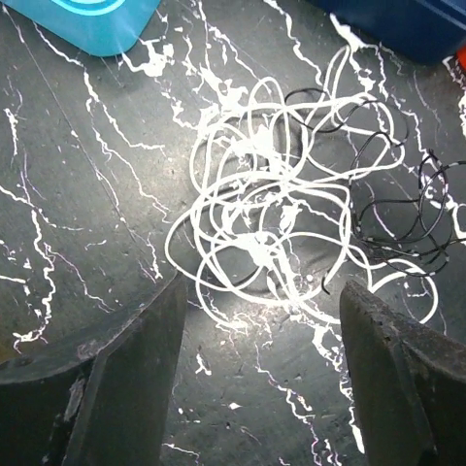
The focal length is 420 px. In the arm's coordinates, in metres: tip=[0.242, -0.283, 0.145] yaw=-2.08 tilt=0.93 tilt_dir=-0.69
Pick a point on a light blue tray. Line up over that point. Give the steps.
Light blue tray: pixel (100, 24)
Going straight down, the gripper lands at: (217, 270)
Gap right in the image ≈ -0.068 m
Gap up in the image ≈ 0.132 m
Image right, in the arm's axes = (cos(yaw), sin(yaw)) = (cos(-2.08), sin(-2.08)) = (-0.487, -0.873)
Image up, in the arm's axes = (-sin(yaw), cos(yaw)) = (0.873, -0.487)
Move = gap right · image right + gap up · image up = -0.068 · (-0.487, -0.873) + 0.132 · (0.873, -0.487) = (0.148, -0.005) m
Goal = tip + move = (0.242, -0.283) + (0.148, -0.005) = (0.390, -0.288) m
Length of the move = √(0.148² + (-0.005)²) = 0.148 m
Lined up before the move (within 0.02 m)? 0.148 ≥ 0.02, so no
